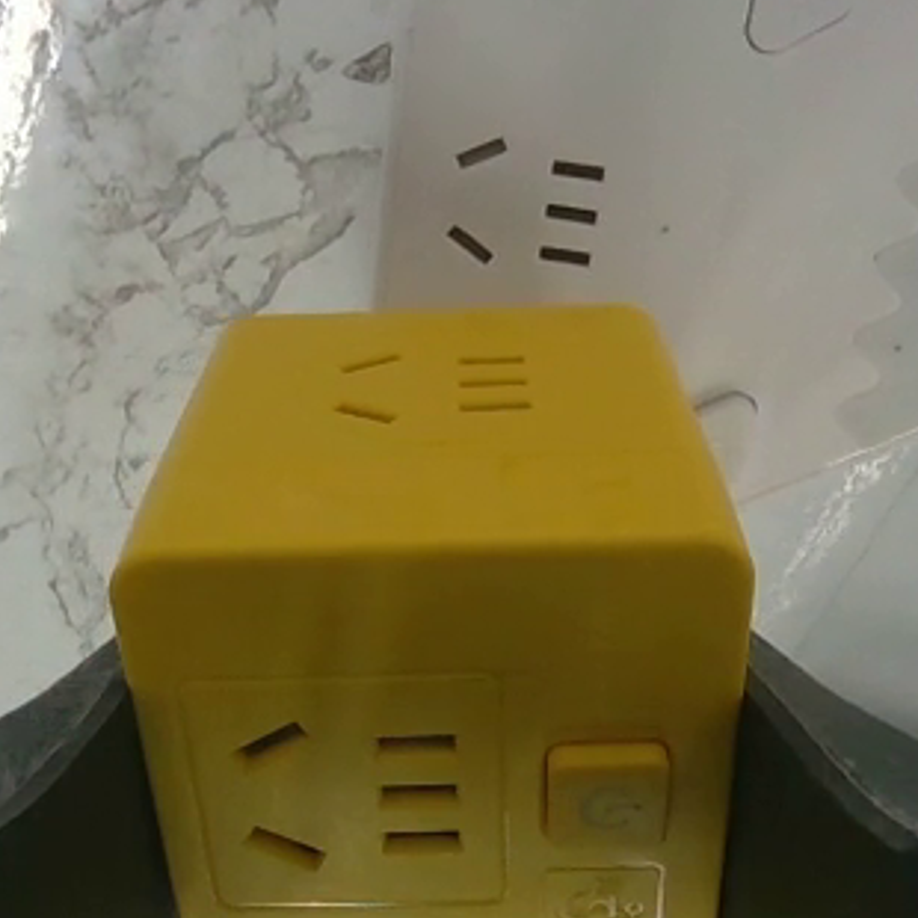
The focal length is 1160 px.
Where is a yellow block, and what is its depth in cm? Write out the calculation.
Position in the image: (436, 581)
Edges: (121, 657), (745, 638)
Size in pixels = √((745 − 121)² + (657 − 638)²) = 624 px
Actual size ≈ 5.8 cm
Distance from the camera = focal length × actual size ÷ size in pixels = 1160 × 5.8 ÷ 624 = 10.8 cm
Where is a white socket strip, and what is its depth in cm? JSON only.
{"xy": [697, 99], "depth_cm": 19.4}
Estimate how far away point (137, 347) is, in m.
0.21
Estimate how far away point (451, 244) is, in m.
0.20
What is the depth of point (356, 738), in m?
0.11
